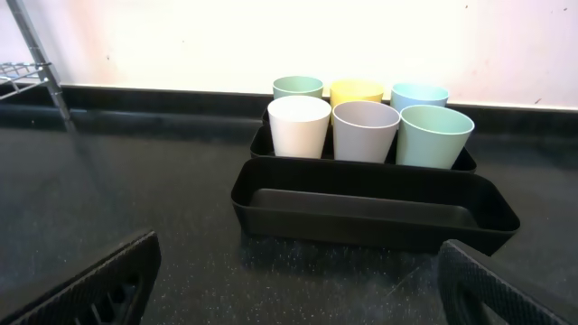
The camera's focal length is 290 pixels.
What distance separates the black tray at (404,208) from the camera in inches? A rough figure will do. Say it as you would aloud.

Thirteen inches

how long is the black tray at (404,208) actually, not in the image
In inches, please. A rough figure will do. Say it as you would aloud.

Ten inches

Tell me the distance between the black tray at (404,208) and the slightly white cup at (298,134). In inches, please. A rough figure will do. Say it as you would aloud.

Six inches

